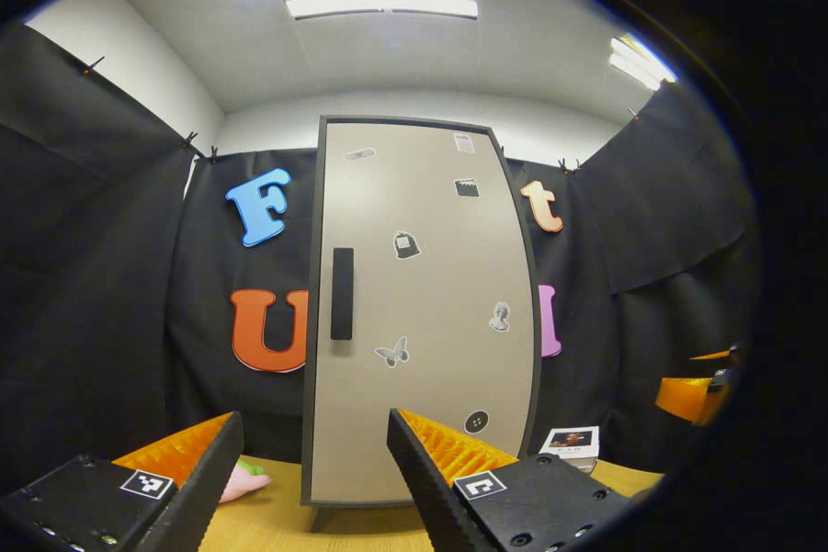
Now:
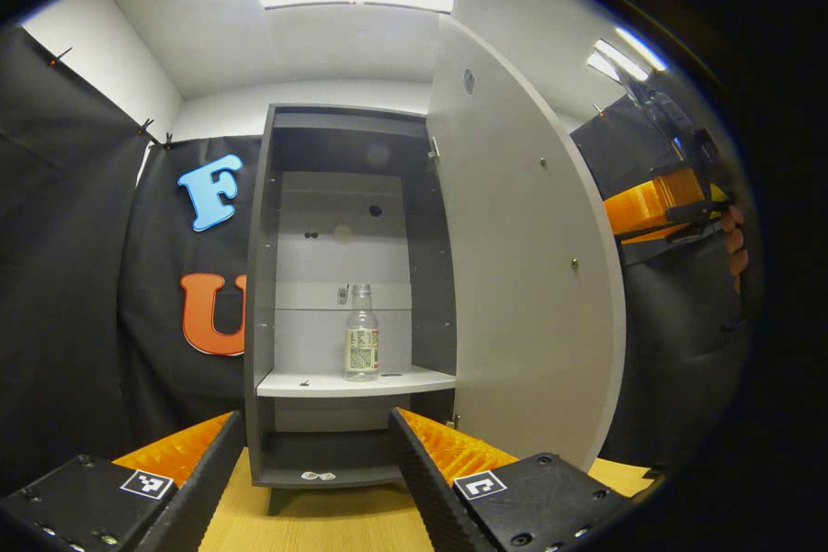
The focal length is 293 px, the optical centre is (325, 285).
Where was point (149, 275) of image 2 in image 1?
[198, 289]
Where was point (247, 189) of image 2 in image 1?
[300, 204]
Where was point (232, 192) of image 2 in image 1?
[281, 207]
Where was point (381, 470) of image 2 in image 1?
hidden
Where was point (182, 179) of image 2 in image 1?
[230, 193]
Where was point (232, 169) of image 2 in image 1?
[281, 183]
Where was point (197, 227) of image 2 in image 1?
[246, 242]
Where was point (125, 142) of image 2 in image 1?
[170, 155]
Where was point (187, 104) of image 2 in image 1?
[230, 117]
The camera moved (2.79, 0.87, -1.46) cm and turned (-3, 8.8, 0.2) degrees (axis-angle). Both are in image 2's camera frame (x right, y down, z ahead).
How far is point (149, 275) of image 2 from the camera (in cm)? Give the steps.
Match in image 1: (198, 289)
Lens distortion: too large to triangulate
Depth by eye ≈ 86.4 cm
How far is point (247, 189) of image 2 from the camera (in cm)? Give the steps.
Match in image 1: (300, 204)
Lens distortion: too large to triangulate
Depth by eye ≈ 99.0 cm
